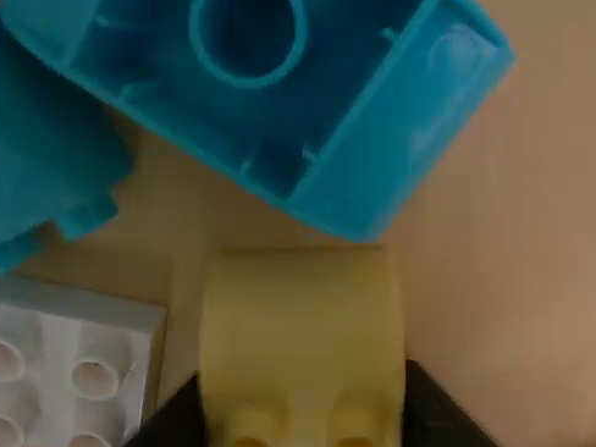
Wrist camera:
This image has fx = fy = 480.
<question>What's the z-distance of the yellow block at <302, 318> from the camera? Measure in millimeters.</question>
<answer>71</answer>
<question>How far from the camera would you say the point at <530, 369> is? Measure in millimeters.</question>
<answer>95</answer>
<question>Measure the straight-line distance from the yellow block at <302, 318> to the point at <505, 164>. Measure in millimeters.</question>
<answer>43</answer>
<question>At what distance from the camera does the point at <541, 49> appear? Measure in millimeters.</question>
<answer>74</answer>
<question>Depth to the point at <149, 410>, please. Measure in millimeters.</question>
<answer>93</answer>
<question>Camera-to-point at <500, 305> range? Measure in millimeters.</question>
<answer>90</answer>
